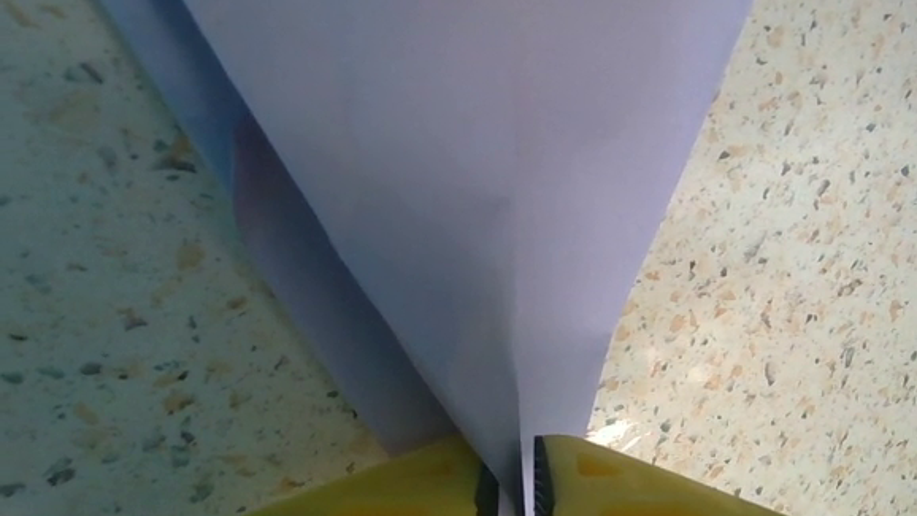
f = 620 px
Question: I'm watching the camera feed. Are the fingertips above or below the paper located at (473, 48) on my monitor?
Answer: Below.

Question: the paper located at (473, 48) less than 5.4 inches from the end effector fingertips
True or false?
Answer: True.

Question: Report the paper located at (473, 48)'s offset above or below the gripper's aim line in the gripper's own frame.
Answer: Up 2.3 inches.

